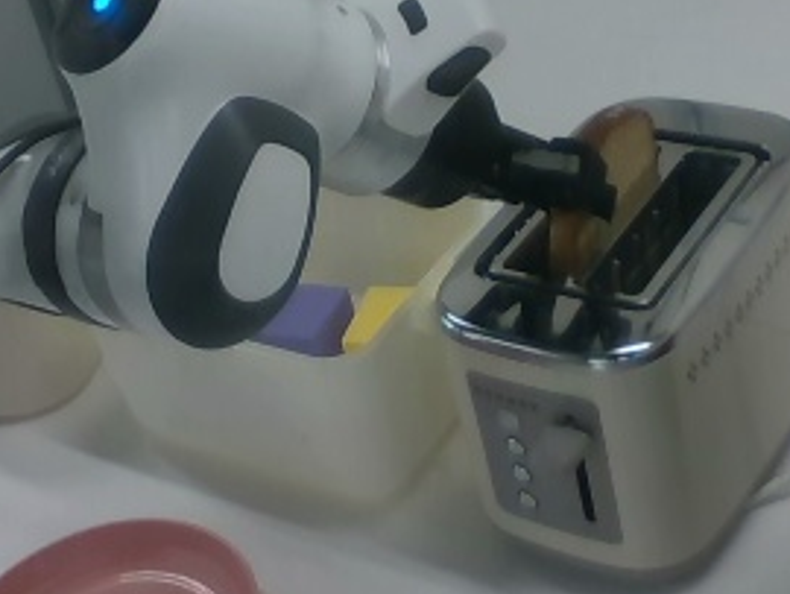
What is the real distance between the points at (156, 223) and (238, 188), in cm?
3.8
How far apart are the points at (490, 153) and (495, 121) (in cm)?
1.7
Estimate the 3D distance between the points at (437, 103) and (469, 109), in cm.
4.6
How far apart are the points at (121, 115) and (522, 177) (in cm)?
24.7
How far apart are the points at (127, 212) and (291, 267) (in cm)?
7.8
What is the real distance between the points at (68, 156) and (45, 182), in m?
0.02
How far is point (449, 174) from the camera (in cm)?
88.7
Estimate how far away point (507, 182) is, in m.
0.94
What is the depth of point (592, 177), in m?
0.93
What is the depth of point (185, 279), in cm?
75.8
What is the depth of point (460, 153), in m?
0.88
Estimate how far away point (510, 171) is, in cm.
91.1
